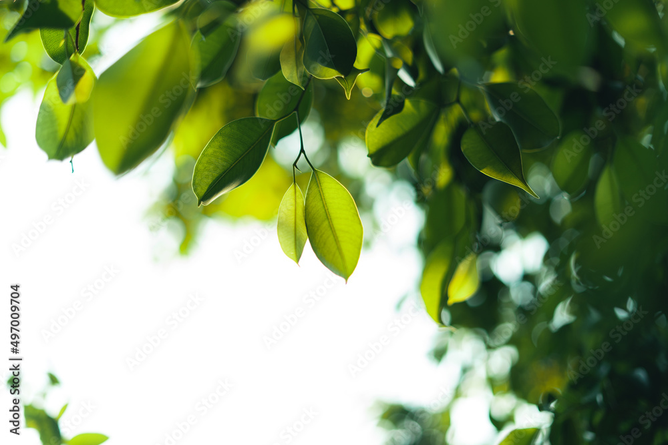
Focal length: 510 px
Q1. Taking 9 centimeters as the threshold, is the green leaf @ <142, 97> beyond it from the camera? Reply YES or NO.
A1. YES.

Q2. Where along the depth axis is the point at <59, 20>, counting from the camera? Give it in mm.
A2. 265 millimeters.

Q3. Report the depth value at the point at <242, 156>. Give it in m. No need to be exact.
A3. 0.32 meters.

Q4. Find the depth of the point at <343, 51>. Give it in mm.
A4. 306 millimeters.

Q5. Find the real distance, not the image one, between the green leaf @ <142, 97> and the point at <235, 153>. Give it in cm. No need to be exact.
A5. 10 centimeters.

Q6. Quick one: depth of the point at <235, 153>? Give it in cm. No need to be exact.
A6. 32 centimeters.

